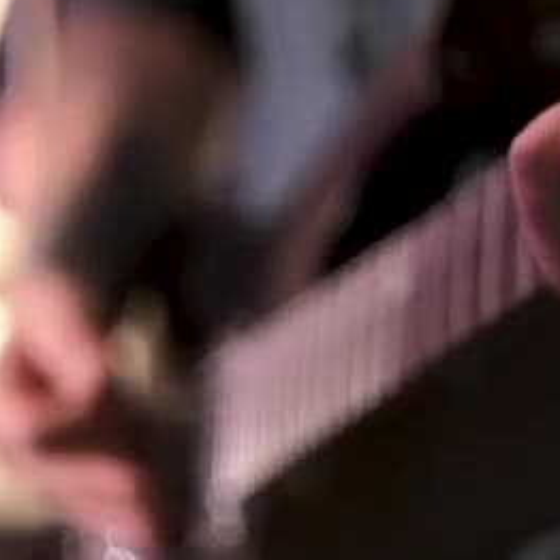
Question: Please estimate how far the fretboard at 484,242 lies from the fret wire at 492,244. (Unit: centimeters) Answer in JSON.
Answer: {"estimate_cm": 0.8}

Question: Measure longest side of the fret wire at 492,244. (Unit: centimeters) Answer in JSON.
Answer: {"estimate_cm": 4.6}

